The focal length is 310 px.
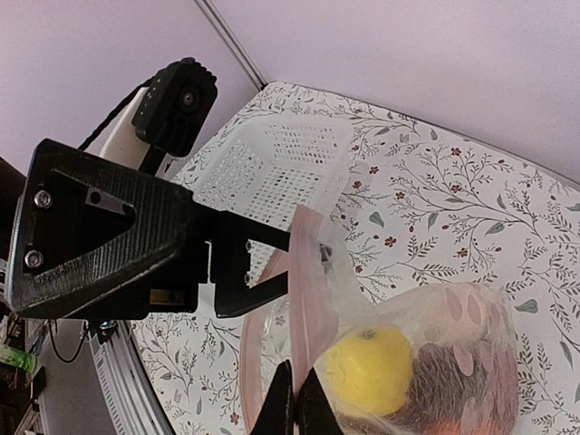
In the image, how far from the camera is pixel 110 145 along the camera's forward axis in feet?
0.484

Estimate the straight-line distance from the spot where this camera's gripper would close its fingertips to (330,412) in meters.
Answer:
0.031

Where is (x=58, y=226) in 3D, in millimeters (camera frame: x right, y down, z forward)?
(-82, 4, 87)

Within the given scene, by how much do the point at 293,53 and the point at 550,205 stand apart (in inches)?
24.49

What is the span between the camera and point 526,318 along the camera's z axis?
285mm

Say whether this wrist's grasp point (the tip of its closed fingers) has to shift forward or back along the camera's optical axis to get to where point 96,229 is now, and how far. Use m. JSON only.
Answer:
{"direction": "forward", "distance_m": 0.036}

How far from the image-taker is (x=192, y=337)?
50.1 centimetres

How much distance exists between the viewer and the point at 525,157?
1.302 ft

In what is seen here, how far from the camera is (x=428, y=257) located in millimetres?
392

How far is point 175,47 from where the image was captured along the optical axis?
715 mm

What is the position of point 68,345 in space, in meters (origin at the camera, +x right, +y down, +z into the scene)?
(-0.635, 0.371, 0.668)

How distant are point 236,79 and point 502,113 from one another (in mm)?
744

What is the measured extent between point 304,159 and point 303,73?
29.0cm

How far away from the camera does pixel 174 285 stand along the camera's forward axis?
16.9cm

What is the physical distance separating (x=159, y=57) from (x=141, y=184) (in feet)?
2.673

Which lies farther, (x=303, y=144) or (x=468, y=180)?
(x=303, y=144)

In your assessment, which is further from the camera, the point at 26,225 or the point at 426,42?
the point at 426,42

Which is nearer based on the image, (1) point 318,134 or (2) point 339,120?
(2) point 339,120

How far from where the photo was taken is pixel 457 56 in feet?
1.188

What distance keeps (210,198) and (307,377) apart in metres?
0.526

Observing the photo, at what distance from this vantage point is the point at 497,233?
1.174 ft

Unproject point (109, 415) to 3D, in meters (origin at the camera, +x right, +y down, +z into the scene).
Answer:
(-0.385, 0.422, 0.479)

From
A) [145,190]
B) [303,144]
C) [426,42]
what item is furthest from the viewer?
[303,144]

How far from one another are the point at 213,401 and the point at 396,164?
1.612 feet

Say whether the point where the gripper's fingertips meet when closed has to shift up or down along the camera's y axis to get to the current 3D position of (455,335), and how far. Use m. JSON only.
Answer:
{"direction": "down", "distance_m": 0.084}

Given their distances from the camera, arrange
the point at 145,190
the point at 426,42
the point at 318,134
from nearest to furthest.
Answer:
the point at 145,190 < the point at 426,42 < the point at 318,134

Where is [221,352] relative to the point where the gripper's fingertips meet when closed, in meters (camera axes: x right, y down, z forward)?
(-0.114, 0.168, 0.365)
